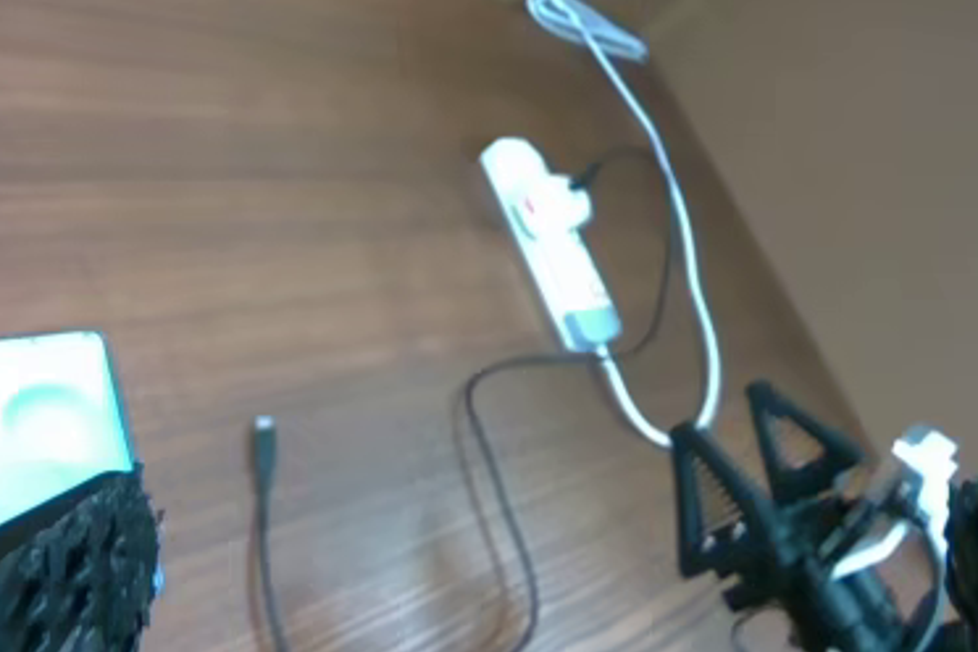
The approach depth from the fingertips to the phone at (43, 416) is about 0.265 metres.
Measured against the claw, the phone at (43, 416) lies left.
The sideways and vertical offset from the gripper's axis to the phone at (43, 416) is 0.263 metres to the left and 0.204 metres down.
